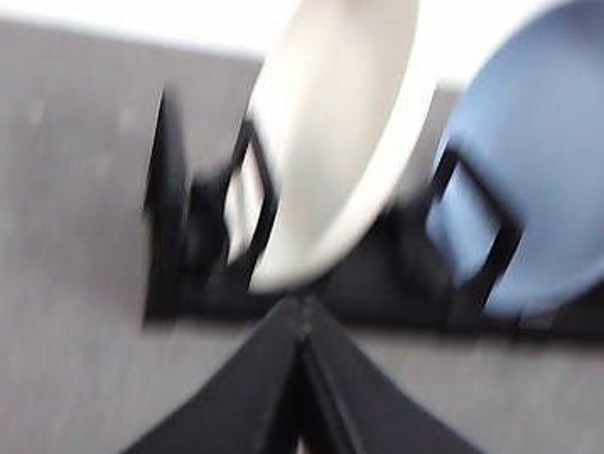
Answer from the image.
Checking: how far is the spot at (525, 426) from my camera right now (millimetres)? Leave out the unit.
398
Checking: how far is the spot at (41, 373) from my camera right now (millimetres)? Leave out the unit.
350
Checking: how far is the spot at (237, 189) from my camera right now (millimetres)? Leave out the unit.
473
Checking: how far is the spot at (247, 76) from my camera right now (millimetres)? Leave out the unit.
712
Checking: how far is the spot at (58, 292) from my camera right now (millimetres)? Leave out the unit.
398
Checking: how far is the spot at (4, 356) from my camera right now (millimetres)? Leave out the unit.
354
